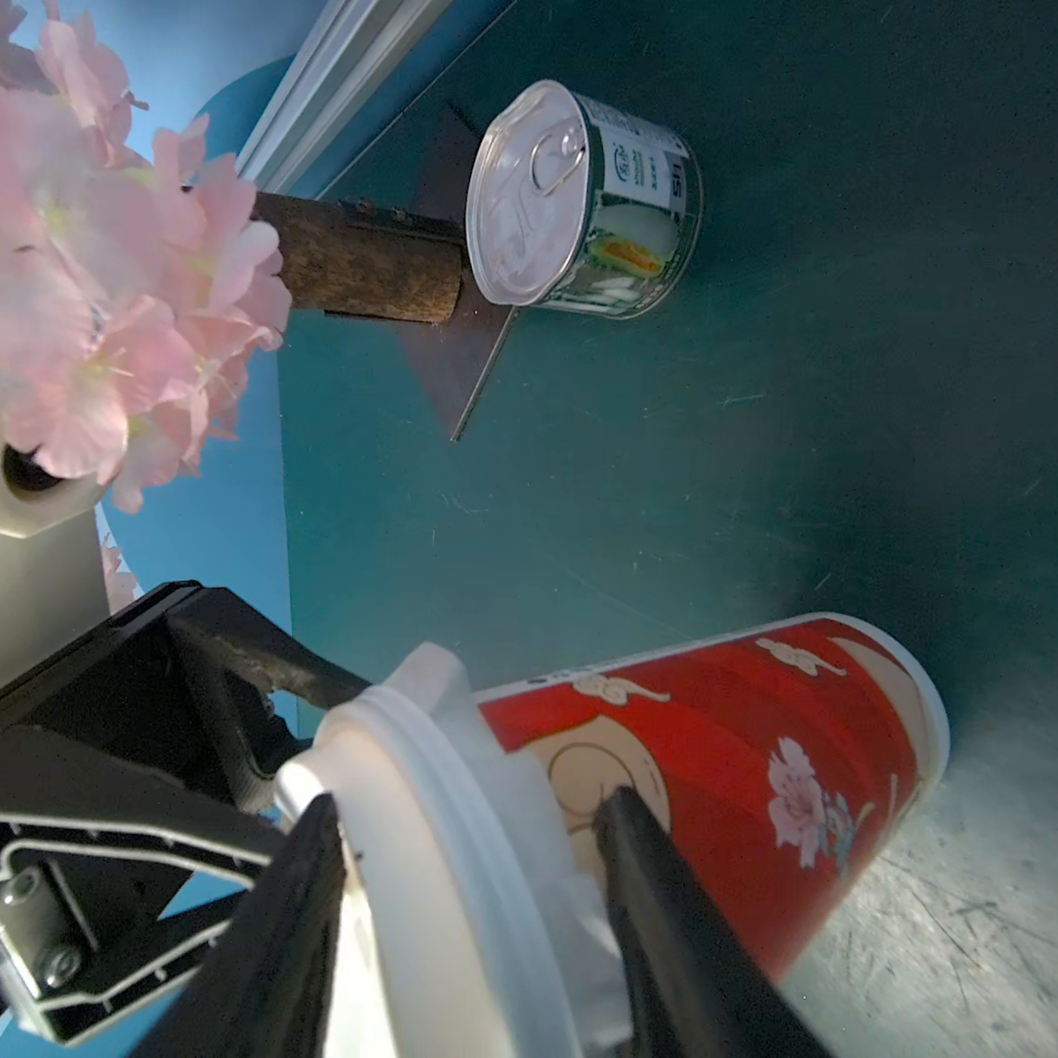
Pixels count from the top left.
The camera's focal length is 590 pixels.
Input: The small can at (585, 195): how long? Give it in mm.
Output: 95 millimeters
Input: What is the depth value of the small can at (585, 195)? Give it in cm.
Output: 20.6 centimeters
